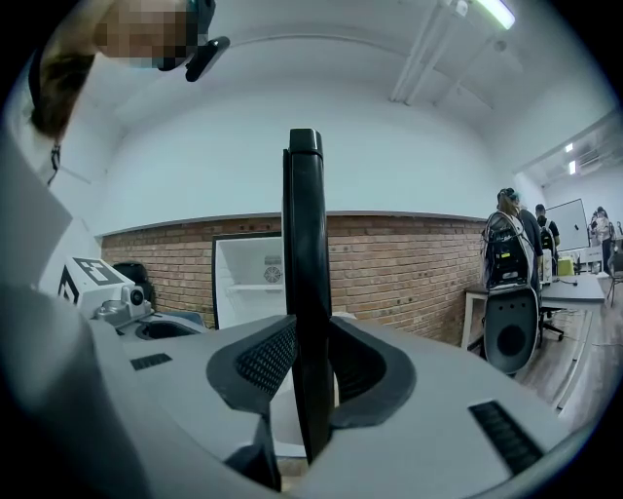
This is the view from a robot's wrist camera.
Please identify which of pixel (272, 283) and pixel (421, 158) is nearest the camera. Answer in JSON.

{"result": "pixel (272, 283)"}

How far away does pixel (331, 268) sit from the point where this was shot in mm? Answer in JSON.

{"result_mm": 1009}

How far into the scene is pixel (346, 130), counting from the camera in mm? Answer in JSON.

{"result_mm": 1005}

Estimate the distance from the camera to pixel (245, 230). Answer in mm. Answer in JSON.

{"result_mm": 1018}

Give an estimate of the distance between pixel (272, 283) and pixel (421, 158). Answer in mm. Answer in JSON.

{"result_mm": 1546}

Along the viewing direction, how far away is pixel (337, 301) in mm? Answer in JSON.

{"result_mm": 980}

Pixel (348, 114) is less than 3000 mm from camera, true? Answer in JSON.

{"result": true}

